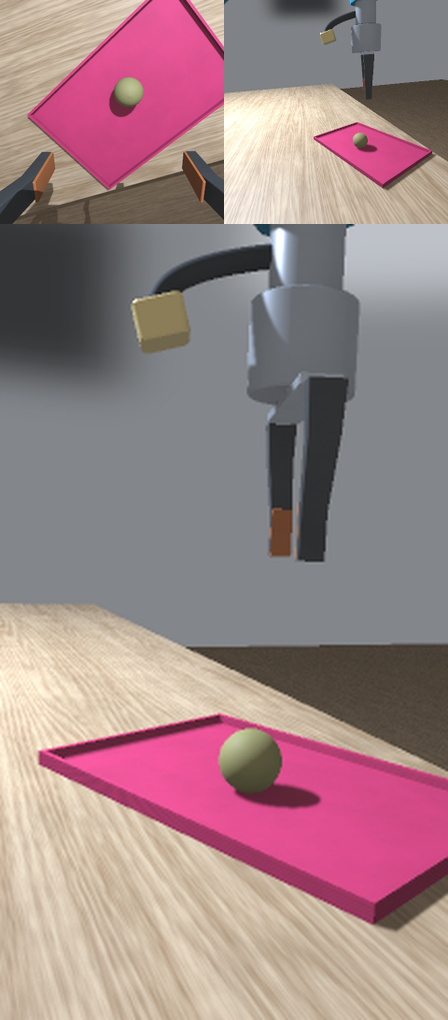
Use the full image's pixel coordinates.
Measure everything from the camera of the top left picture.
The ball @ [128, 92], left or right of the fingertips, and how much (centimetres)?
1.5cm to the right
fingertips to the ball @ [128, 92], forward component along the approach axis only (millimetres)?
approx. 117mm
